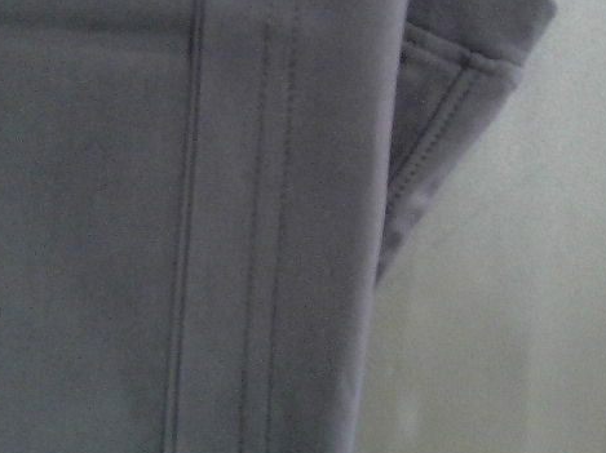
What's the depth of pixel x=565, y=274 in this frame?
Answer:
156mm.
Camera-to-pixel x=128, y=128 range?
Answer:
132mm.
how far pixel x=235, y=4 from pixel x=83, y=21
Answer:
33mm.
